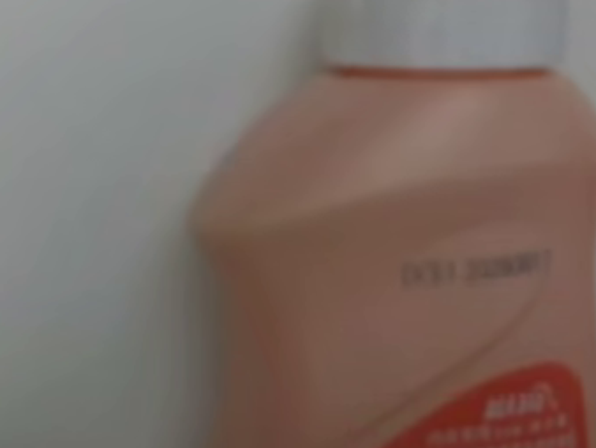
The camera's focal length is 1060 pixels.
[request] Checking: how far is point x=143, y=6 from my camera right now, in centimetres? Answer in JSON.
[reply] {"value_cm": 13.9}
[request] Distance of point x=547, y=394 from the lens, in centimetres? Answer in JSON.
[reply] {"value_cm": 12.8}
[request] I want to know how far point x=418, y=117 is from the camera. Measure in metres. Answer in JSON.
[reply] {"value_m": 0.123}
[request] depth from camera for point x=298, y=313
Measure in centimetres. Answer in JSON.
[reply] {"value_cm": 12.3}
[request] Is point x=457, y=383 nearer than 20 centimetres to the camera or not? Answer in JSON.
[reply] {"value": true}
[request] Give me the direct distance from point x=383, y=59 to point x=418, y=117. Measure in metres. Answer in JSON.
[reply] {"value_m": 0.009}
